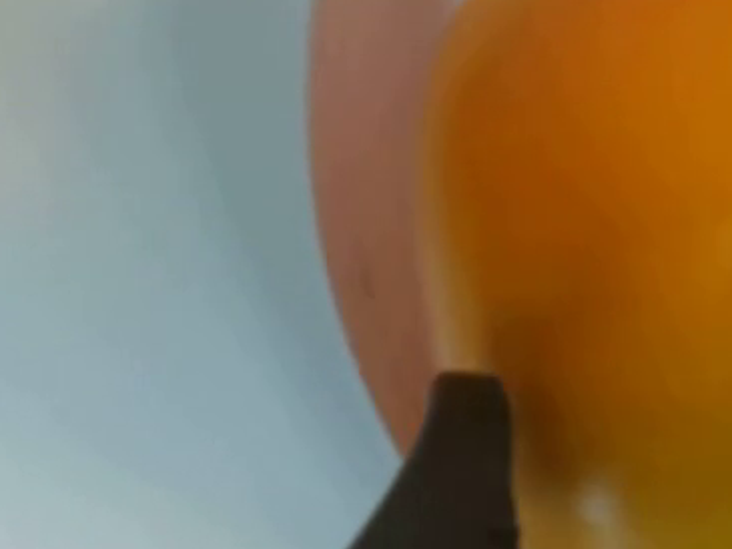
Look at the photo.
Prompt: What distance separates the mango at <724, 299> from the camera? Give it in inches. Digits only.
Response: 4.4

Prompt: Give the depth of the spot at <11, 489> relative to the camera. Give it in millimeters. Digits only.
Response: 217

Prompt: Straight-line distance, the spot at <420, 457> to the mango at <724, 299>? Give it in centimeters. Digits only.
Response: 3.6

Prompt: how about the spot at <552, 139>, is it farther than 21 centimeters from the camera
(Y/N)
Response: N

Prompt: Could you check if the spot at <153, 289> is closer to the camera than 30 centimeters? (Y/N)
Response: Y

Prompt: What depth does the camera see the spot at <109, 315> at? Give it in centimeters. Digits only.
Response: 20.3

